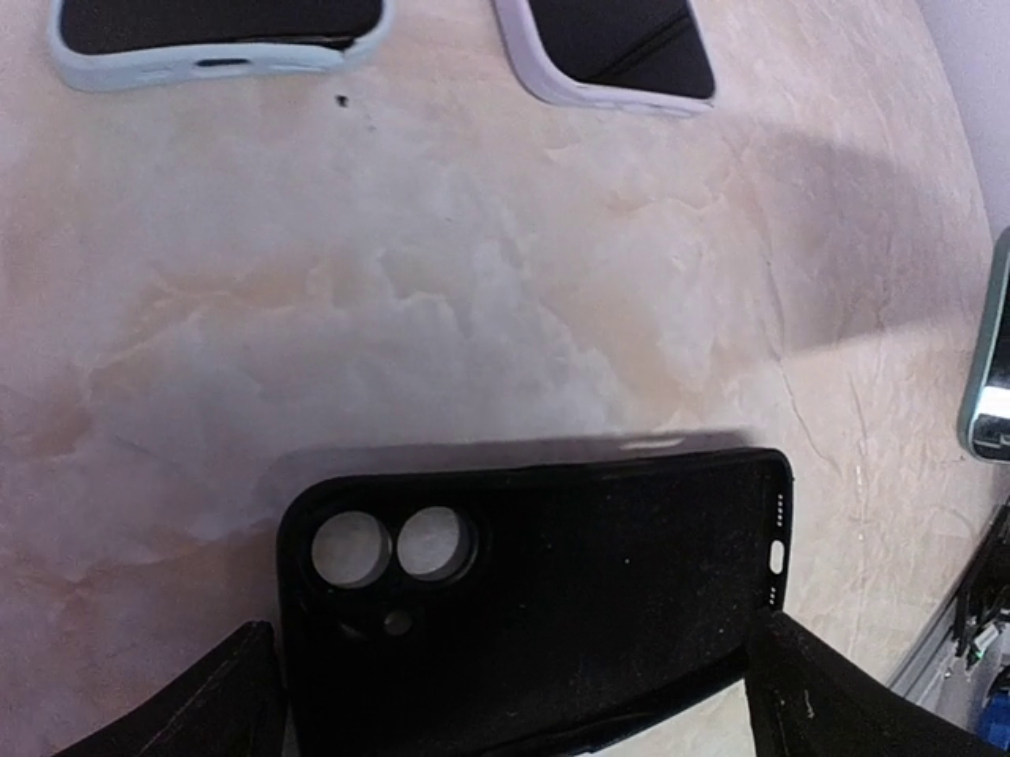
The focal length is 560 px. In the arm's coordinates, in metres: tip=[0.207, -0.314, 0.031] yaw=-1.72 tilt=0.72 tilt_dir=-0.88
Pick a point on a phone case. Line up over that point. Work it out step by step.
Phone case: pixel (542, 78)
Going straight down, the gripper lands at: (464, 621)
Error right in the picture ≈ 0.021 m
Error up in the picture ≈ 0.128 m
Picture right, in the arm's axes = (cos(yaw), sin(yaw)) = (cos(-1.72), sin(-1.72)) = (-0.149, -0.989)
Picture up, in the arm's axes = (-sin(yaw), cos(yaw)) = (0.989, -0.149)
Move = error right · picture right + error up · picture up = 0.021 · (-0.149, -0.989) + 0.128 · (0.989, -0.149) = (0.123, -0.040) m
Goal = tip + move = (0.207, -0.314) + (0.123, -0.040) = (0.330, -0.354) m
Distance to move = √(0.123² + (-0.040)²) = 0.129 m
Lined up already (within 0.02 m)? 0.129 ≥ 0.02, so no
